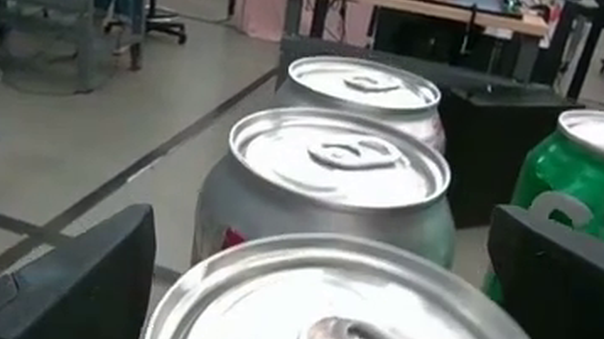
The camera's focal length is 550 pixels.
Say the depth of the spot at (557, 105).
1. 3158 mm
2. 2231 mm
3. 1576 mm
2

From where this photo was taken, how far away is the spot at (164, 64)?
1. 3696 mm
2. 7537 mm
1

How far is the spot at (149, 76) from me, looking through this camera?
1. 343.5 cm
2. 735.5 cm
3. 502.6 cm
1

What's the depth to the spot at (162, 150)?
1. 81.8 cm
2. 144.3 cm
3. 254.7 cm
3

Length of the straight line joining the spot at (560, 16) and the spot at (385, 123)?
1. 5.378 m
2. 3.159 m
2

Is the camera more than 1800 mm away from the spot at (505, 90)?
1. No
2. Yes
2

